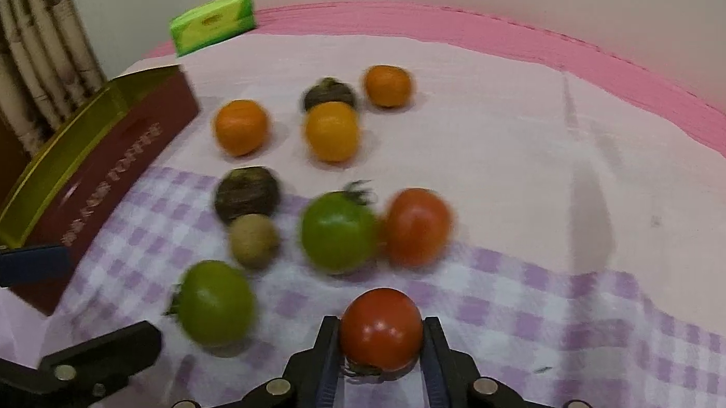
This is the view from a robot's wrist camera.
If a caption for this image read 'the red tomato at pixel [380, 335] is on the left, the green fruit at pixel [213, 304] is on the right', would the caption contain an error? Yes.
If the image were rotated 180 degrees in its own plane, which side of the green fruit at pixel [213, 304] would the red tomato at pixel [380, 335] be on, left or right? Left.
A time-of-flight sensor at the camera times light round trips. Which gives the longer round trip: the red tomato at pixel [380, 335] or the dark fruit at pixel [247, 190]? The dark fruit.
Does hugging the left side of the frame give more or less clearance from the dark fruit at pixel [247, 190] than hugging the right side? Less.
If the photo is revealed on screen with an upward wipe, which of the green fruit at pixel [213, 304] or the dark fruit at pixel [247, 190] shows up first? The green fruit.
